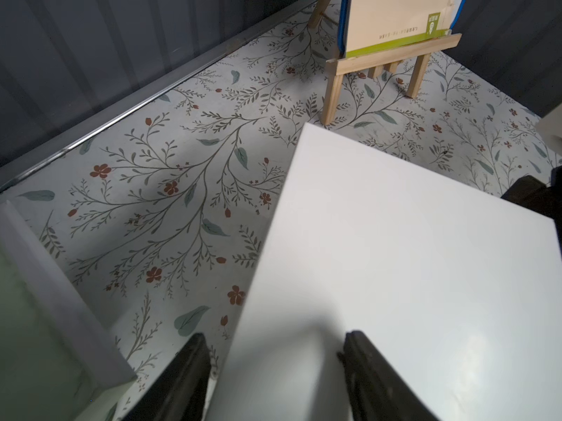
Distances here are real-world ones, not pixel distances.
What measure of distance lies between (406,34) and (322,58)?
143 mm

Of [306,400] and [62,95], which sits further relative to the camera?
[62,95]

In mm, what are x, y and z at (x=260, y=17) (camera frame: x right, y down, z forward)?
(-38, -335, 437)

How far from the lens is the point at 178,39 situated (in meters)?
0.33

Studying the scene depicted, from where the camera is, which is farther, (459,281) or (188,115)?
(188,115)

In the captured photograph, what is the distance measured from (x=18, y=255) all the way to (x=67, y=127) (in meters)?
0.21

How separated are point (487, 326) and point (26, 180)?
0.38 meters

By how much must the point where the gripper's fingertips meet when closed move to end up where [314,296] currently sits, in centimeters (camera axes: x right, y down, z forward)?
(1.6, -1.6, 0.5)

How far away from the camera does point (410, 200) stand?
0.449ft

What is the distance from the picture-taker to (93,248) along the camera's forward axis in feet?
0.72

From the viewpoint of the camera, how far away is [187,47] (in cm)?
35.0

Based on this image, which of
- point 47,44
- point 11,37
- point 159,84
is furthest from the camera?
point 159,84

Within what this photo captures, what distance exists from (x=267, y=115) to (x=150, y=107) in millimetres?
150

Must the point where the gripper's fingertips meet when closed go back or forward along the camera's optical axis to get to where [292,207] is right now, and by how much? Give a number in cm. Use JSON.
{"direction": "forward", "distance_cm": 2.1}

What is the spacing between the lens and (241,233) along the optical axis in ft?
0.84

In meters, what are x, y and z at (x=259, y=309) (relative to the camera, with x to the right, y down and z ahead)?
(-0.008, 0.036, 0.093)

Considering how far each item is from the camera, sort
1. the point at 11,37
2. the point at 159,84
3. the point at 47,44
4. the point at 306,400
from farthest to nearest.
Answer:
the point at 159,84
the point at 47,44
the point at 11,37
the point at 306,400

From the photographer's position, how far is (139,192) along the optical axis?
25.0cm

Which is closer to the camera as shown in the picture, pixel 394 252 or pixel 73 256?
pixel 394 252

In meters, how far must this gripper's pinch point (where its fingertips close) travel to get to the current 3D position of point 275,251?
0.04

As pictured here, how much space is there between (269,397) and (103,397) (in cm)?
9.8

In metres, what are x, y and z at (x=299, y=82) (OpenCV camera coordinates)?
(0.028, -0.187, 0.368)

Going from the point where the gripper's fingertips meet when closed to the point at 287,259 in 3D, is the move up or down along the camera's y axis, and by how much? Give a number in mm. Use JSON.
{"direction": "up", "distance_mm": 30}

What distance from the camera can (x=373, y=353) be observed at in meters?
0.07

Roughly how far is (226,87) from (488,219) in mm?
323

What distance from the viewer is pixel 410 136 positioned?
37.0cm

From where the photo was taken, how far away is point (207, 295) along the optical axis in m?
0.23
